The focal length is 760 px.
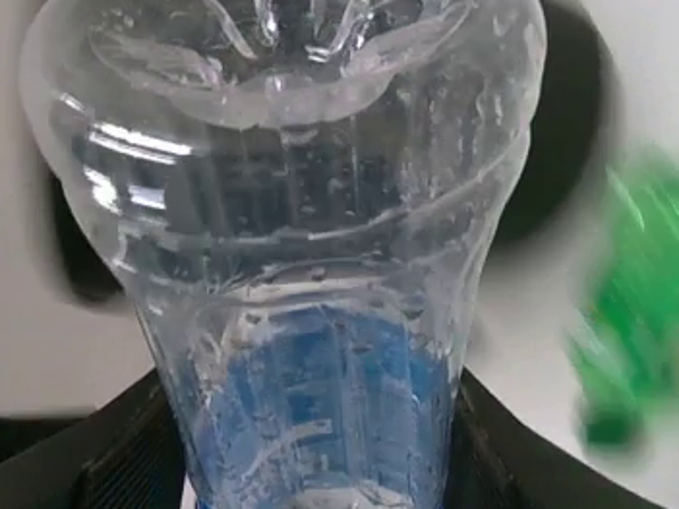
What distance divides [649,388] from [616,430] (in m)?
0.04

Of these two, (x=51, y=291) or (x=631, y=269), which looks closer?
(x=631, y=269)

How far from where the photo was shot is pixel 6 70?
2.204 feet

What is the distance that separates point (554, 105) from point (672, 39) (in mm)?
77

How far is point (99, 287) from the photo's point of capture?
39.6 cm

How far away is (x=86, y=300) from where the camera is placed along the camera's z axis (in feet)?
1.30

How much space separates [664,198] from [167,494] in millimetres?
336

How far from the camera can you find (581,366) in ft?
1.44

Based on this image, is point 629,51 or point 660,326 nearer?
point 660,326

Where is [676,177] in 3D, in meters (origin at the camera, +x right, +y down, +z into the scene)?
(0.179, -0.041, 0.400)

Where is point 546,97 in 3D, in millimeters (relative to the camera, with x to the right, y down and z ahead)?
(109, -82, 399)

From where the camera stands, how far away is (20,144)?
0.71m

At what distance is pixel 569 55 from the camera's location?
1.410 feet

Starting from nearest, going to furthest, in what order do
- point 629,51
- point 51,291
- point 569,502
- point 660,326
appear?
point 569,502, point 660,326, point 629,51, point 51,291

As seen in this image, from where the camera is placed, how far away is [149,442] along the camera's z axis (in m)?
0.11

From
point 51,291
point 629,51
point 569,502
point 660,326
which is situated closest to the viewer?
point 569,502

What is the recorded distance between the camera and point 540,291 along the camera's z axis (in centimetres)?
48.5

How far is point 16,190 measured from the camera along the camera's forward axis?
0.73m

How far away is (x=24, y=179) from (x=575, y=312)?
53.1 cm

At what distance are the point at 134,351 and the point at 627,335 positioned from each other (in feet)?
2.14

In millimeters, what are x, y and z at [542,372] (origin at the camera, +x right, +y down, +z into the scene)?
(130, 75, 479)

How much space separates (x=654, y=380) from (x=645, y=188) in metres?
0.10
